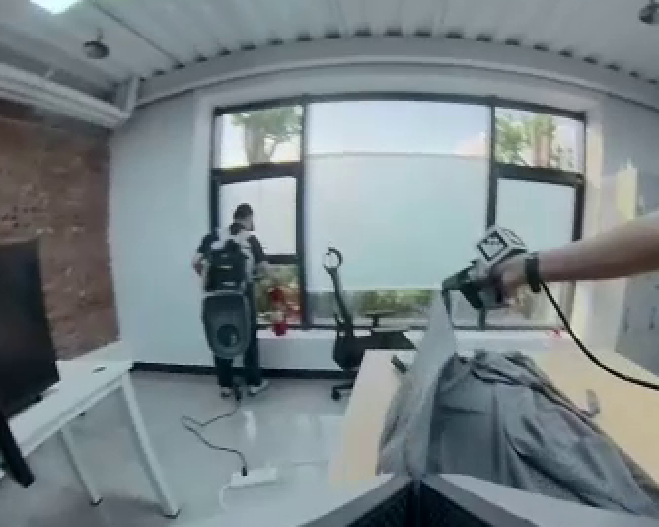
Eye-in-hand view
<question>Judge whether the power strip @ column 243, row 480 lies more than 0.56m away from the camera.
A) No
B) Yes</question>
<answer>B</answer>
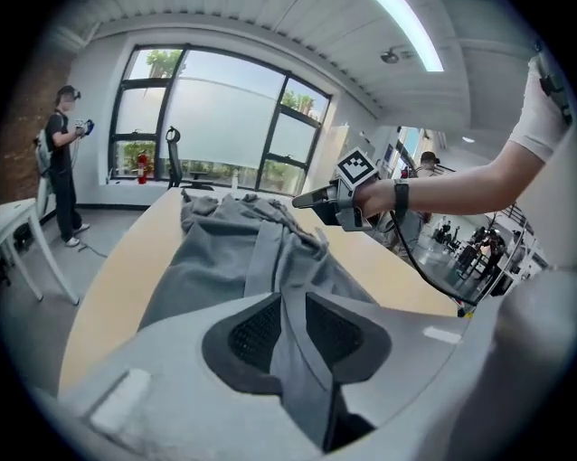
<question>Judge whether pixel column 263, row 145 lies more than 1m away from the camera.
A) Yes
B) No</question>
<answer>A</answer>
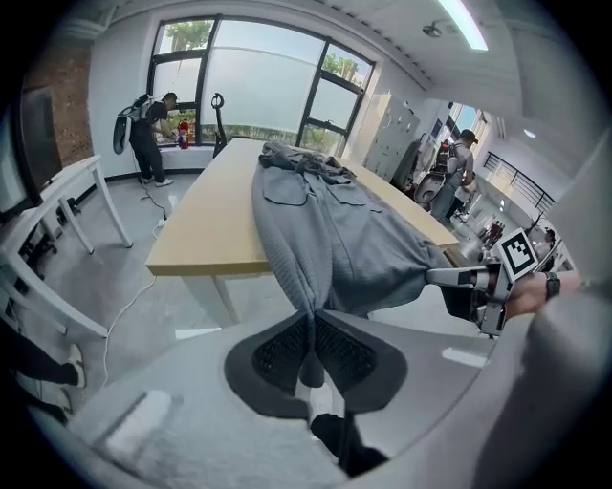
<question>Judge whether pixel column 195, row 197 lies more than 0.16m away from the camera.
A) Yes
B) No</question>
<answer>A</answer>
